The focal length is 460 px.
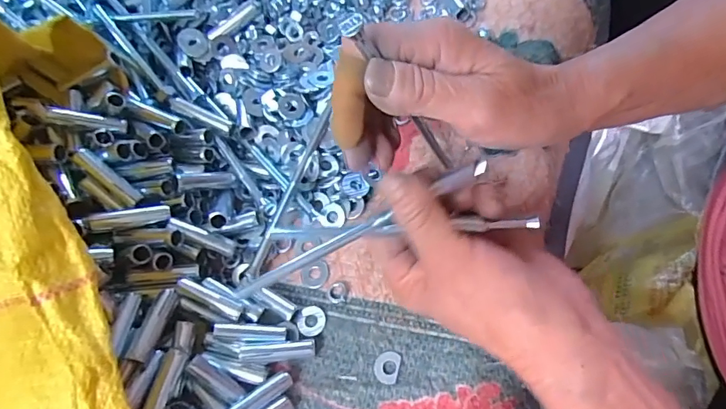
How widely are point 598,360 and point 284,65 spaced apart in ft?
0.928

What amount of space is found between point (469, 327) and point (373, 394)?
92 mm

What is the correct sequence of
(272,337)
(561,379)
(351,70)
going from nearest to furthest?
(561,379) → (351,70) → (272,337)

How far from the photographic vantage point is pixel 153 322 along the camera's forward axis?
0.275m

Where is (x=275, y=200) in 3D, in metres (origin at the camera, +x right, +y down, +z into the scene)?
(-0.060, -0.002, 0.323)

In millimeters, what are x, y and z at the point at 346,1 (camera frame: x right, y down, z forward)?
(-12, -160, 370)

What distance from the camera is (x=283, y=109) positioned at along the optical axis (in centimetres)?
32.8

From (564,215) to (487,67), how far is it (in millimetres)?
192

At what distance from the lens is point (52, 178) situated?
0.296 meters

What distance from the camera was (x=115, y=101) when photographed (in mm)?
312

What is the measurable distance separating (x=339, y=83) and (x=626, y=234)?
455 millimetres

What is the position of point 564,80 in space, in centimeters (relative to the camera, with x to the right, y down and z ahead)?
(10.3, -6.3, 22.7)

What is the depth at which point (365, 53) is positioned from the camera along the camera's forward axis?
0.212 metres

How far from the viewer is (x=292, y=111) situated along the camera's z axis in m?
0.330

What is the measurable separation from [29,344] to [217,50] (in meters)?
0.228

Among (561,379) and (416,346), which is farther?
(416,346)

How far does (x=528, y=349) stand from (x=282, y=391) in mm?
149

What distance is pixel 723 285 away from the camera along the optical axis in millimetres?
288

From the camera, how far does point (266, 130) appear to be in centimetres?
32.9

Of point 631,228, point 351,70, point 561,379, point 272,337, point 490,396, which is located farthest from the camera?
point 631,228

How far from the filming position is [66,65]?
1.067 feet

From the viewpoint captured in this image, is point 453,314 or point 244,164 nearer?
point 453,314

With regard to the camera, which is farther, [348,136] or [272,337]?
[272,337]
